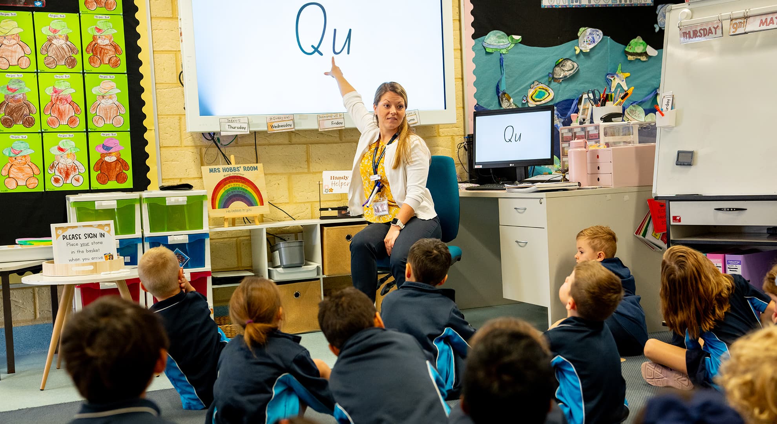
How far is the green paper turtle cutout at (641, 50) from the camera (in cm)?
476.6
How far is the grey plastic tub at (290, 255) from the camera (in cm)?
360.7
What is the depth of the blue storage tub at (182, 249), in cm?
342.8
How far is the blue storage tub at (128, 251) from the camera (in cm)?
336.7
